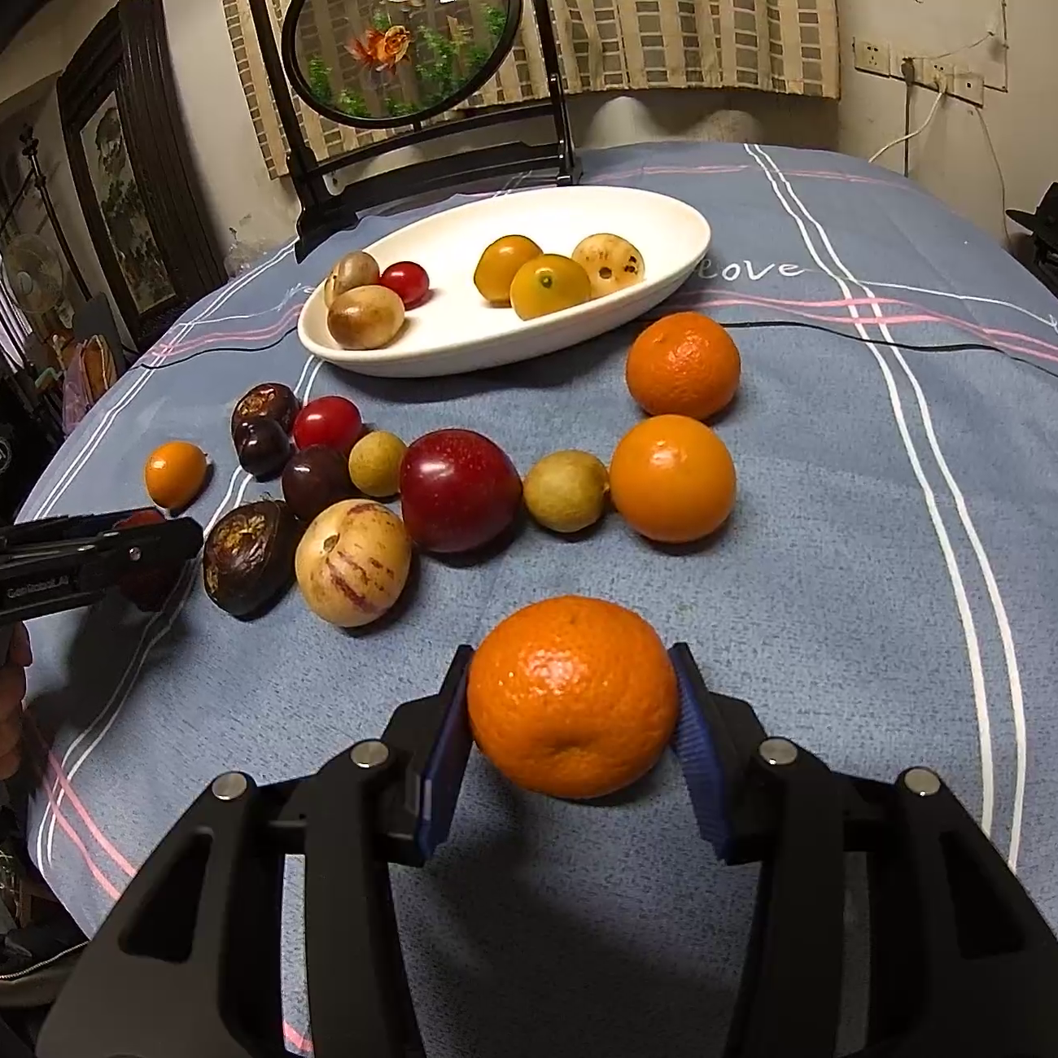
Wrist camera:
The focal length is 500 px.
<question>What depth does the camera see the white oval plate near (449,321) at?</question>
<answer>Approximately 26.3 cm</answer>
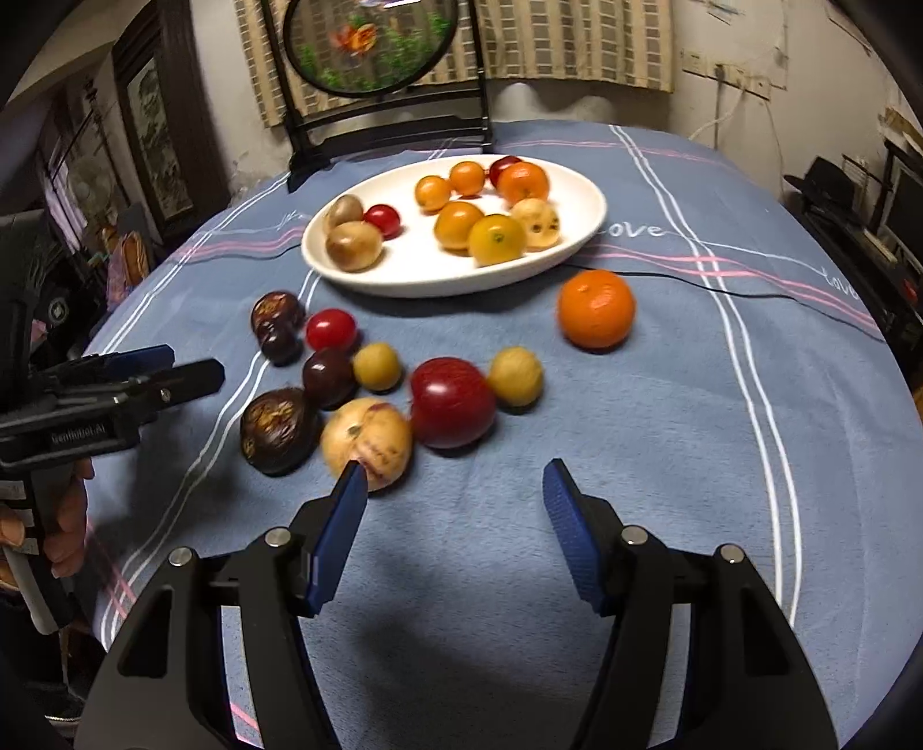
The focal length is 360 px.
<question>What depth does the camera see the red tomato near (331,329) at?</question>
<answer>Approximately 19.7 cm</answer>
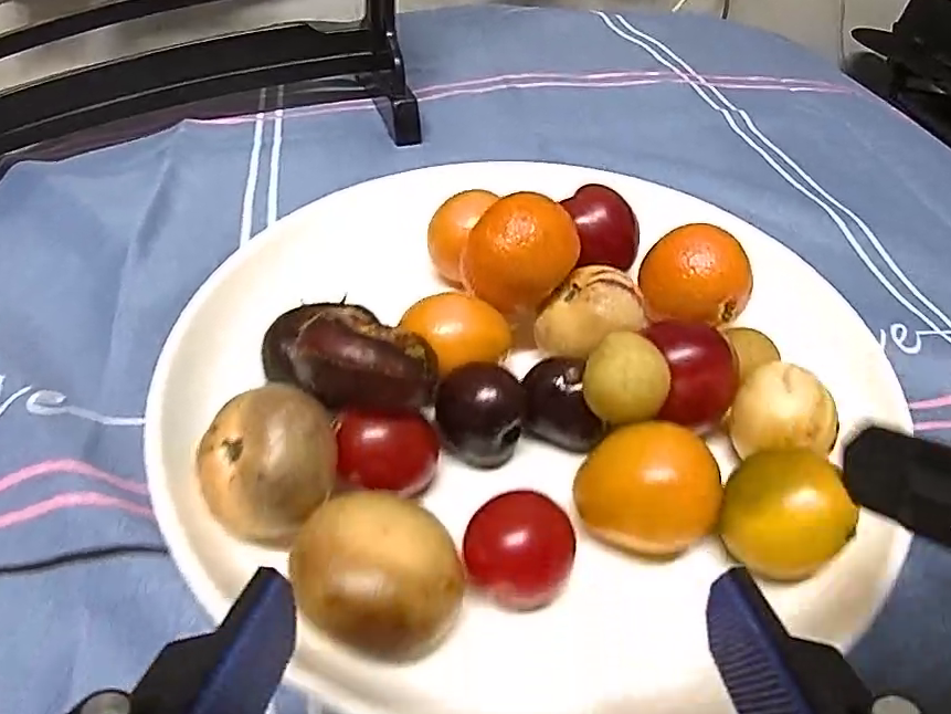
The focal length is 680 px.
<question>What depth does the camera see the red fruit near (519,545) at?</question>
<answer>Approximately 17.1 cm</answer>
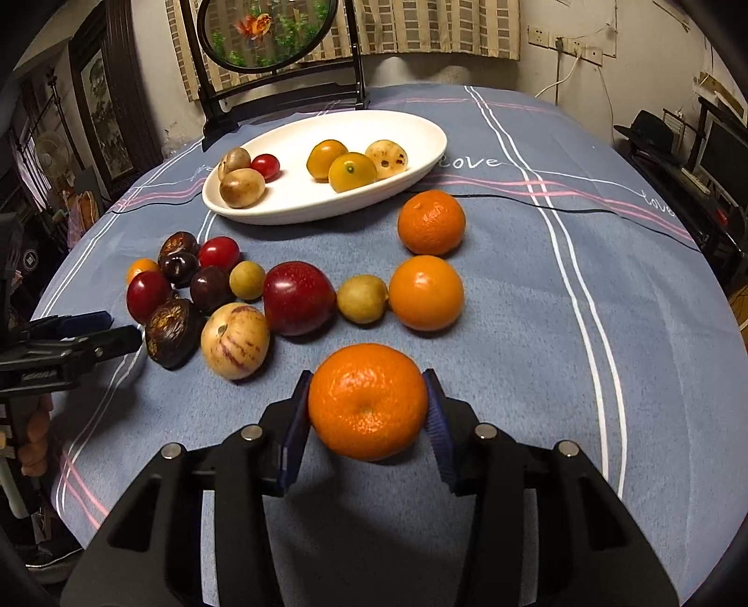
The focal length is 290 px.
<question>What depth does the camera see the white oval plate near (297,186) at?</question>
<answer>Approximately 26.0 cm</answer>
